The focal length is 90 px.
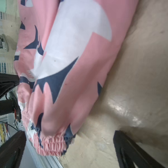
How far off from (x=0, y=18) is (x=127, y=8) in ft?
2.55

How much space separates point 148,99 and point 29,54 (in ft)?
0.69

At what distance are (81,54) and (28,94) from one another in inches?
5.16

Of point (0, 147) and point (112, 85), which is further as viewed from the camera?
point (112, 85)

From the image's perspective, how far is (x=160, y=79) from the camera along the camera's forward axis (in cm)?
8.0

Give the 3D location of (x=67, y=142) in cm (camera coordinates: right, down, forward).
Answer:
(-1.9, 5.9, 10.0)

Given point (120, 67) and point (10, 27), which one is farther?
point (10, 27)

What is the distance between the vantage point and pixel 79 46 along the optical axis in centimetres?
7.3

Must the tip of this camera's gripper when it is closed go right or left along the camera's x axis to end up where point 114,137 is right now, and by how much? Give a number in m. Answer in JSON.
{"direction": "right", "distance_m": 0.045}

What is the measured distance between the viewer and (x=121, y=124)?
0.10m

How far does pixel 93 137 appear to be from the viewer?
128 mm

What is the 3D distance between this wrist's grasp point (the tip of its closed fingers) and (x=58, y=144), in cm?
1.7

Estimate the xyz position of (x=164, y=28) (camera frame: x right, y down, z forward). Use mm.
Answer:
(55, -36, 75)

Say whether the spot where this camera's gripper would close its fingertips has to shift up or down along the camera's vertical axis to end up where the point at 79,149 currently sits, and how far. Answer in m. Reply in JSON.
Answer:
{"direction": "down", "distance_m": 0.044}

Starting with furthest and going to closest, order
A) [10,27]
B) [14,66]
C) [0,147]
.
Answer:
[10,27], [14,66], [0,147]

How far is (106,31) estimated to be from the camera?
0.238 ft

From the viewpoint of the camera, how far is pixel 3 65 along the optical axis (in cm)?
58.4

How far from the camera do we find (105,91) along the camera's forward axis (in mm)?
110

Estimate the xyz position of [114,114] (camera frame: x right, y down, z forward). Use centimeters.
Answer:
(3.1, 3.0, 10.6)

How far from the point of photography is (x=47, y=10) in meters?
0.12

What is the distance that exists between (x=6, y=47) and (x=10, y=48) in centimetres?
6.3

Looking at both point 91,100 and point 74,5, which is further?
point 91,100

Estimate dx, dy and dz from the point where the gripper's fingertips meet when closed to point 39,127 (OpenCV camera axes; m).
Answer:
(-0.033, -0.007, -0.001)

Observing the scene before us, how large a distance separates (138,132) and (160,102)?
0.03 meters

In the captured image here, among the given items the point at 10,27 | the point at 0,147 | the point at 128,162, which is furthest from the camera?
the point at 10,27

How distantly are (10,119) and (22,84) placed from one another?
0.45 meters

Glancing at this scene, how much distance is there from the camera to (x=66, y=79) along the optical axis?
0.252 feet
